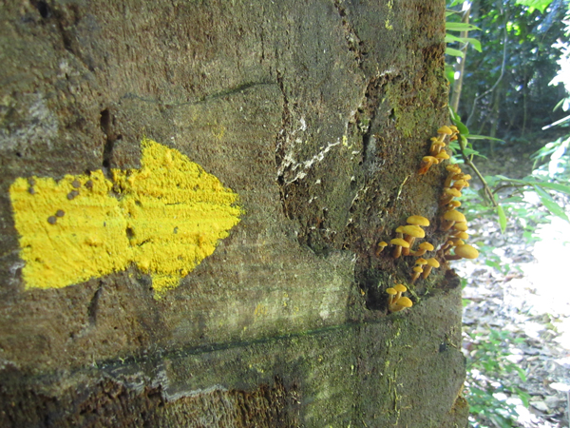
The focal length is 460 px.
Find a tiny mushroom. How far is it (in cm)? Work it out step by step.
Location: (464, 252)
Opposite edges: (446, 256), (478, 251)
Apparent span = √((478 − 446)² + (256 − 251)²) = 32 px
True span ≈ 2.6 cm
Distance from the camera = focal length × true span ÷ apparent span = 460 × 2.6 ÷ 32 = 37.4 cm
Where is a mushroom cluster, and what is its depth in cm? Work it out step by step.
Location: (455, 217)
Opposite edges: (452, 165), (457, 259)
Apparent span = √((457 − 452)² + (259 − 165)²) = 94 px
True span ≈ 7.5 cm
Distance from the camera = focal length × true span ÷ apparent span = 460 × 7.5 ÷ 94 = 36.7 cm
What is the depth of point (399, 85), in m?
0.337
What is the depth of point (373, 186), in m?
0.332
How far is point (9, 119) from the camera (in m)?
0.223
